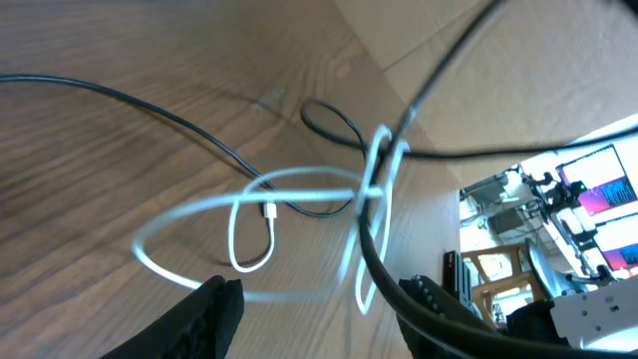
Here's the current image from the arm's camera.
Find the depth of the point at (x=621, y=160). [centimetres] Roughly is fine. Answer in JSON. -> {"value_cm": 223}
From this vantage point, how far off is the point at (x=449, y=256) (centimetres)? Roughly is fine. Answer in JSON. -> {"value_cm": 63}
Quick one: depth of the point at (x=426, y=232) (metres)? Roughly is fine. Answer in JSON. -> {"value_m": 0.62}
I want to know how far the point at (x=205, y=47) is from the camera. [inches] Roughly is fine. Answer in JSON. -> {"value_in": 15}
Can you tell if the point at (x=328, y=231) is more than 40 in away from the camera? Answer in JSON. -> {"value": false}
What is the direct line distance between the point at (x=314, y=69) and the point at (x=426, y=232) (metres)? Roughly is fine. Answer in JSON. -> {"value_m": 0.36}
